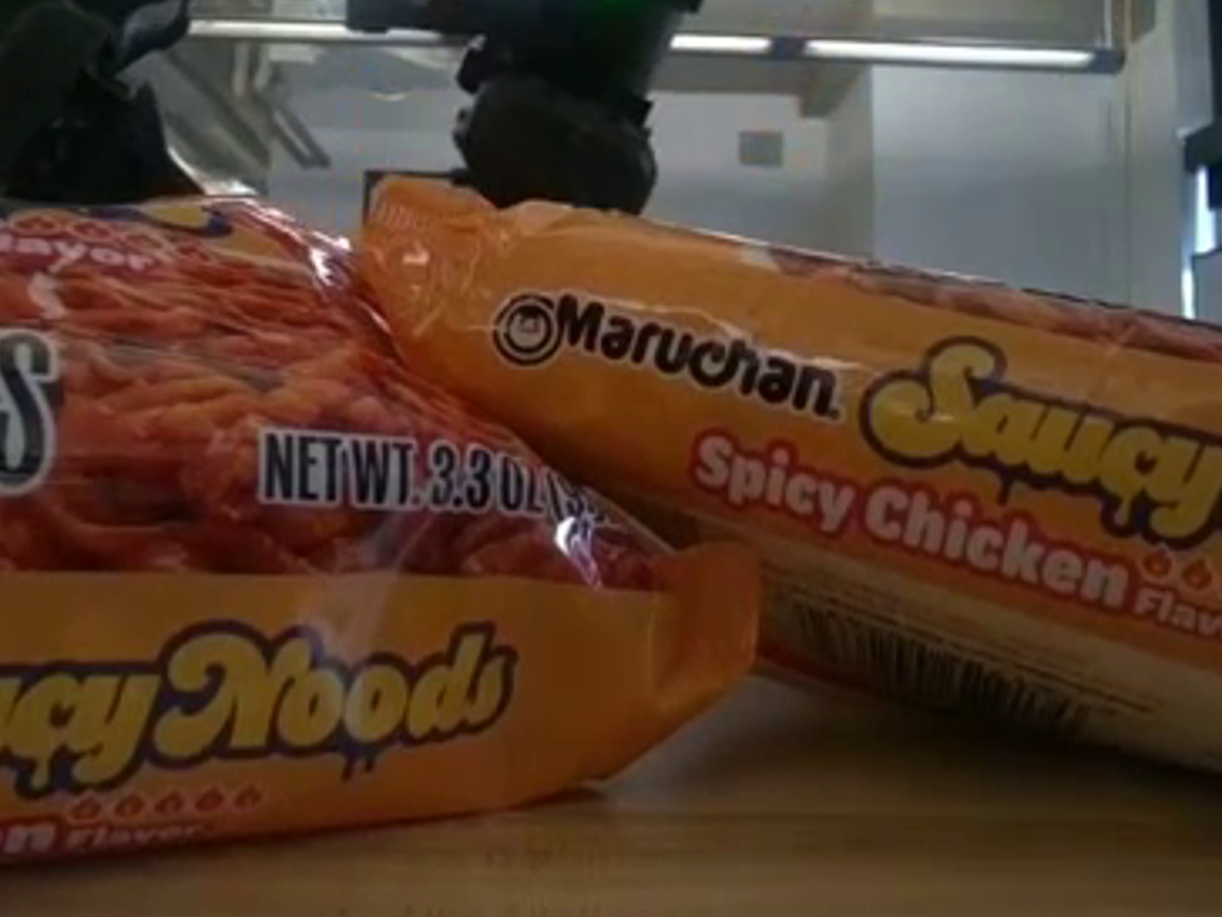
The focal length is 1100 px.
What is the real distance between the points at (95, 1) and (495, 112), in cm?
11.7
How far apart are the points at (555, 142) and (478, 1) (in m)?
0.08
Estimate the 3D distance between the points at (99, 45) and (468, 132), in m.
0.10
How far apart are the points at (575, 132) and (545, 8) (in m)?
0.08
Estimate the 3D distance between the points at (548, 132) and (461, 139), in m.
0.02
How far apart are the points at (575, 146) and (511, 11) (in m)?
0.07
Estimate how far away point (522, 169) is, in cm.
30.3
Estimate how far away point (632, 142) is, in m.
0.30
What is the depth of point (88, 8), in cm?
30.1
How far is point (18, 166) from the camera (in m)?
0.29
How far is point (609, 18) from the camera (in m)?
0.35
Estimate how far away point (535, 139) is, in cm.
30.1
